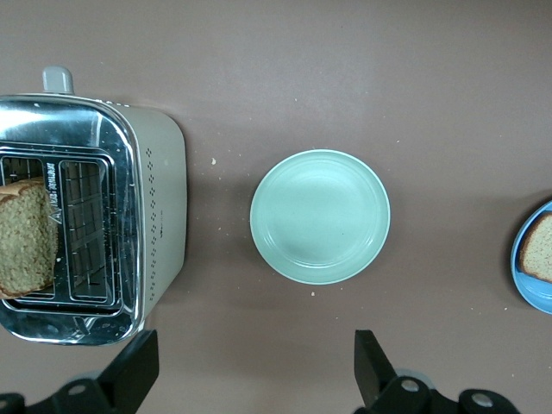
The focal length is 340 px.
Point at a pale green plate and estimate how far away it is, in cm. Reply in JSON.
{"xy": [321, 216], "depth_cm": 49.2}
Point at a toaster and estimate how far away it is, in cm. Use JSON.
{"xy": [94, 216], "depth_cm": 35.1}
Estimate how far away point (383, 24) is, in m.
0.440
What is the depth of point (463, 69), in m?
0.453
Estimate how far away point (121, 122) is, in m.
0.294
